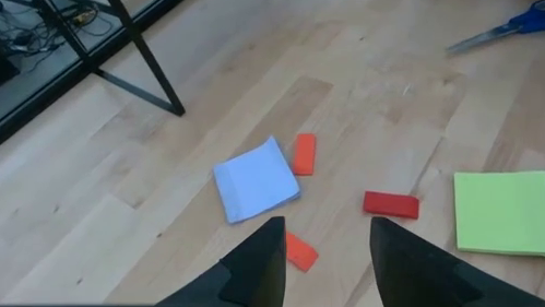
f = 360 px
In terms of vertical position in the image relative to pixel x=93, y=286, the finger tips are further up.
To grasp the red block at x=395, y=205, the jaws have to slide right.
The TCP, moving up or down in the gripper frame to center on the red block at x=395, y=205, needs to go 3.2in down.
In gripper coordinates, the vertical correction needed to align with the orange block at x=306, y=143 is 1.8in down.
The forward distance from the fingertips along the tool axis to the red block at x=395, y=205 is 7.7in.
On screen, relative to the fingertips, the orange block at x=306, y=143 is higher.
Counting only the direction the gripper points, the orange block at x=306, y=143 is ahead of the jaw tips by 10.7in.
